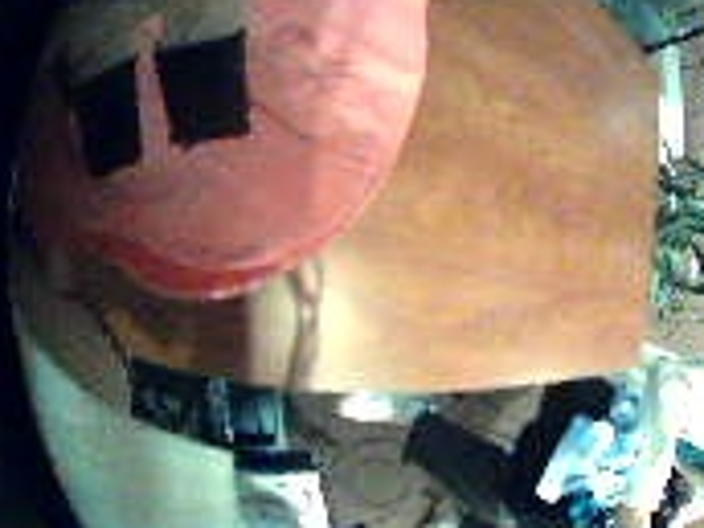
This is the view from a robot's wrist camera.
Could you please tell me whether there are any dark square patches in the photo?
Yes, there are two.
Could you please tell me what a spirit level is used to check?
Whether a surface is level or plumb.
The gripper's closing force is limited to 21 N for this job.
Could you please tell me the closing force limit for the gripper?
The gripper's closing force is limited to 21 N.
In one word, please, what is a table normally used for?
Support
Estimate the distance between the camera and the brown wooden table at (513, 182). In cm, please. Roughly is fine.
29
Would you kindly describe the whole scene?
A rounded pink object with a red rim and two dark square patches sits over a brown, wood-grained surface. Beyond the edge of that surface is a cluttered area with dark, white and pale blue items. The picture is blurry, and its left edge is dark.
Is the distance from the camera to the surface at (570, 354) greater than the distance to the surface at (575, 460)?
No
